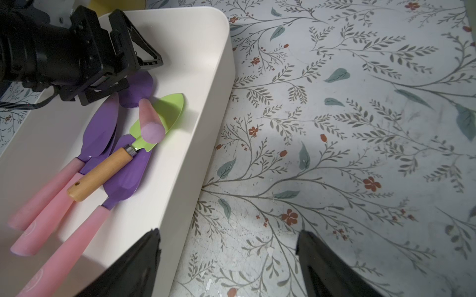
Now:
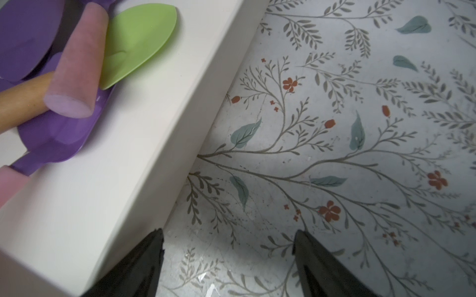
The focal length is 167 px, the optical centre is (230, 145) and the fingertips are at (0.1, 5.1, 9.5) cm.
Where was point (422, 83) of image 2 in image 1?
[349, 113]
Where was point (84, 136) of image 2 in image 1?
[137, 182]
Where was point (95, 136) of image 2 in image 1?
[143, 182]
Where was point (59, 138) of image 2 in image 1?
[124, 186]
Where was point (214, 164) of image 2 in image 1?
[207, 192]
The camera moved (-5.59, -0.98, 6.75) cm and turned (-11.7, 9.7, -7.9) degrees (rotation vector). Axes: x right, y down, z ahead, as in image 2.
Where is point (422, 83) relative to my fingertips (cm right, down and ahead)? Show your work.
Match in image 1: (349, 113)
Lens distortion: small
Without the rotation = (349, 113) rotated by (11.7, -9.7, 7.9) degrees = (320, 95)
Disparity in x = 320 - 422 = -102 px
Pixels from centre = 320 - 230 = 90 px
Depth = (focal length * move right - pixels from centre * move ahead) / disparity = (167 * (-5.59) - 90 * 6.75) / (-102) = (-933.53 - 607.5) / (-102) = -1541.03 / (-102) = 15.1 cm
Right of the camera ~ 17.4 cm
Down from the camera ~ -5.3 cm
From the fingertips = (right, down, depth) - fingertips = (17.4, -5.3, 15.1) - (0.1, 5.1, 9.5) = (17.3, -10.4, 5.6) cm
Would the fingertips close on that exact spot? no
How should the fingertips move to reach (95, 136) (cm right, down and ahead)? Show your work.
Match in image 1: (143, 182)
Lens distortion: small
Without the rotation = (143, 182) rotated by (11.7, -9.7, 7.9) degrees = (103, 134)
Disparity in x = 103 - 95 = 8 px, too small to triangulate
Estimated depth ~ 11.5 cm
Right of the camera = (x - centre x) * depth / focal length = (95 - 230) * 11.5 / 167 = -9.3 cm
Down from the camera = (y - centre y) * depth / focal length = (136 - 145) * 11.5 / 167 = -0.6 cm
From the fingertips = (right, down, depth) - fingertips = (-9.3, -0.6, 11.5) - (0.1, 5.1, 9.5) = (-9.4, -5.7, 2.0) cm
Would the fingertips close on that exact spot? no
